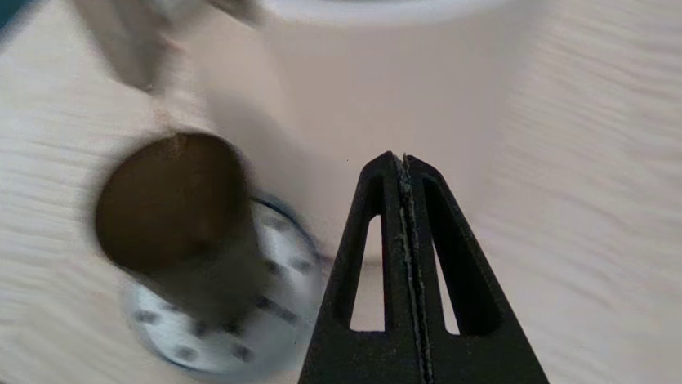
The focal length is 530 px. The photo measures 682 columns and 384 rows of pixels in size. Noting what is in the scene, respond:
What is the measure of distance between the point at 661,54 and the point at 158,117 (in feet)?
1.51

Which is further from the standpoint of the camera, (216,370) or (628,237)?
(628,237)

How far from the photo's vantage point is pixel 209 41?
0.785 ft

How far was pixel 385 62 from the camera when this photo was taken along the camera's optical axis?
205 millimetres

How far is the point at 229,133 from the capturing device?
0.31 metres

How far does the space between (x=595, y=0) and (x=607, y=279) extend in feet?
0.96

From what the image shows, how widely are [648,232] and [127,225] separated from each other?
0.36 metres

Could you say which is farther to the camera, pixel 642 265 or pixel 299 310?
pixel 642 265

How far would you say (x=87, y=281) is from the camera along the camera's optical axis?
388 mm

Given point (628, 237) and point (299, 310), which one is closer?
point (299, 310)

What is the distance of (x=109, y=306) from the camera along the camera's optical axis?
0.38 metres

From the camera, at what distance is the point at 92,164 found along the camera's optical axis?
43.9cm

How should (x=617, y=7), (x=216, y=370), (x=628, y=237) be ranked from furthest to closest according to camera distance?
(x=617, y=7) > (x=628, y=237) > (x=216, y=370)

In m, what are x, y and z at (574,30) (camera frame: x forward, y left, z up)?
(0.489, -0.220, 0.153)

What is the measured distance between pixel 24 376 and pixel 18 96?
0.26 m

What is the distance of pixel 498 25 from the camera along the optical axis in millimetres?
204

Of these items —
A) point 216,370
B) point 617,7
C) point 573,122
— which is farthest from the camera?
point 617,7

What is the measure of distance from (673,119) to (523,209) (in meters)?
0.16

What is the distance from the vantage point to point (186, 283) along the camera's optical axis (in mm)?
233

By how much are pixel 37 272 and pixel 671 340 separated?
460mm

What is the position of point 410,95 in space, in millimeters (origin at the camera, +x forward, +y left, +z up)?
(228, -30, 42)

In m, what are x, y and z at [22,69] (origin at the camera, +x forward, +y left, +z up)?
(0.493, 0.301, 0.116)

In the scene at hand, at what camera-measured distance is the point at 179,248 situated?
8.96 inches
